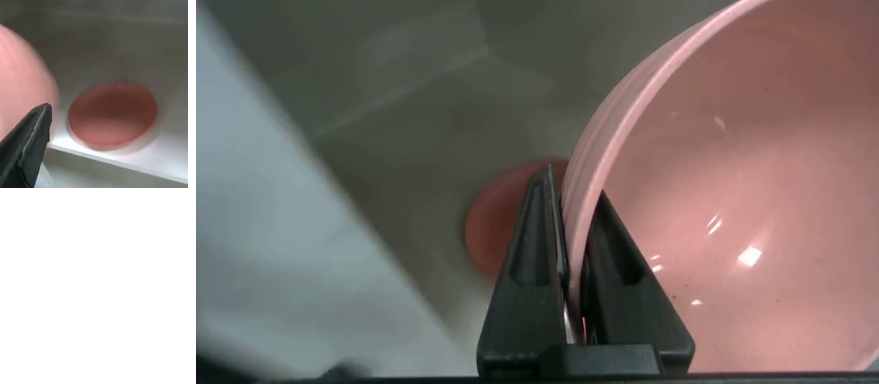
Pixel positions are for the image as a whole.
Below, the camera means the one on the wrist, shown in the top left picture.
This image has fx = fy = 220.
Camera distance of the cabinet shelf seen at (x=127, y=161)?
A) 21.9 centimeters
B) 12.8 centimeters
C) 37.7 centimeters
C

Camera distance of the red plate seen at (x=113, y=114)?
A) 43.3 centimeters
B) 83.6 centimeters
A

Before I do anything, I need to know how wide the red plate seen at (x=113, y=114) is.
A) 7.3 centimeters
B) 11.3 centimeters
C) 17.6 centimeters
C

Checking: how far is the cabinet shelf seen at (x=127, y=161) from the red plate seen at (x=113, y=114)?
A) 10.2 centimeters
B) 5.2 centimeters
C) 2.6 centimeters
D) 1.3 centimeters
A

